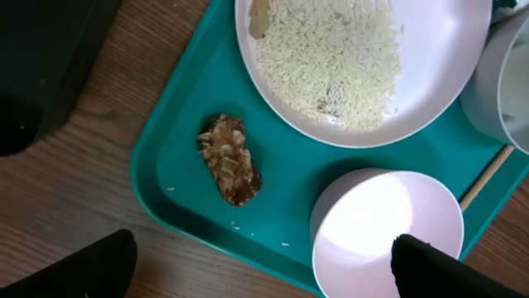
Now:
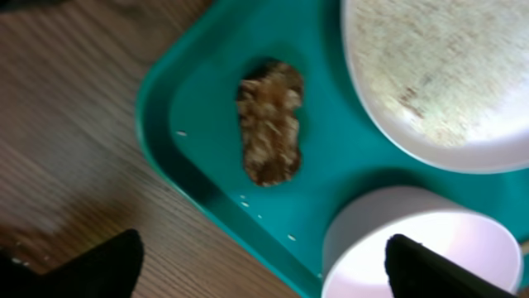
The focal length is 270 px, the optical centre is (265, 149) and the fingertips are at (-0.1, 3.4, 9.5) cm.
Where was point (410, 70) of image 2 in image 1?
[312, 88]
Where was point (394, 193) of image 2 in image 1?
[344, 178]
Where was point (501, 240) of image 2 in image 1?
[437, 194]
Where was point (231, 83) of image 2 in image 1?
[193, 139]
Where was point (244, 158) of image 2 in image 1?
[220, 189]
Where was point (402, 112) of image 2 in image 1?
[323, 117]
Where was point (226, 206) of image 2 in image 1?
[223, 234]
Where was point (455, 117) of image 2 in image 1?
[363, 107]
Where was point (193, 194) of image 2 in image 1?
[194, 232]
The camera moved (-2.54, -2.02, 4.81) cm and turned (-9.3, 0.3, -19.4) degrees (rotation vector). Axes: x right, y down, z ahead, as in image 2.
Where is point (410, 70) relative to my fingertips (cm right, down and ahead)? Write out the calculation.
Match in image 1: (312, 88)
Lens distortion: small
Corrected for the turn = (312, 88) rotated by (9.3, -0.3, 19.4) degrees = (339, 61)
Parallax in x = 339 − 410 = -71 px
Pixels from centre = 339 − 265 = 74 px
Depth = (focal length × move right − pixels from centre × move ahead) / parallax = (270 × (-2.54) − 74 × 4.81) / (-71) = (-685.8 − 355.94) / (-71) = -1041.74 / (-71) = 14.7 cm
Right of the camera = (x − centre x) × depth / focal length = (410 − 265) × 14.7 / 270 = 7.9 cm
Down from the camera = (y − centre y) × depth / focal length = (70 − 149) × 14.7 / 270 = -4.3 cm
Offset = (right, down, depth) − fingertips = (7.9, -4.3, 14.7) − (-0.1, 3.4, 9.5) = (8.0, -7.7, 5.2) cm
Is that point where the fingertips would close? no
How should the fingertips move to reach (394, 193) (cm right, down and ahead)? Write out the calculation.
Match in image 1: (344, 178)
Lens distortion: small
Corrected for the turn = (344, 178) rotated by (9.3, -0.3, 19.4) degrees = (335, 159)
Parallax in x = 335 − 394 = -59 px
Pixels from centre = 335 − 265 = 70 px
Depth = (focal length × move right − pixels from centre × move ahead) / parallax = (270 × (-2.54) − 70 × 4.81) / (-59) = (-685.8 − 336.7) / (-59) = -1022.5 / (-59) = 17.3 cm
Right of the camera = (x − centre x) × depth / focal length = (394 − 265) × 17.3 / 270 = 8.3 cm
Down from the camera = (y − centre y) × depth / focal length = (193 − 149) × 17.3 / 270 = 2.8 cm
Offset = (right, down, depth) − fingertips = (8.3, 2.8, 17.3) − (-0.1, 3.4, 9.5) = (8.4, -0.6, 7.8) cm
Is that point where the fingertips would close? no
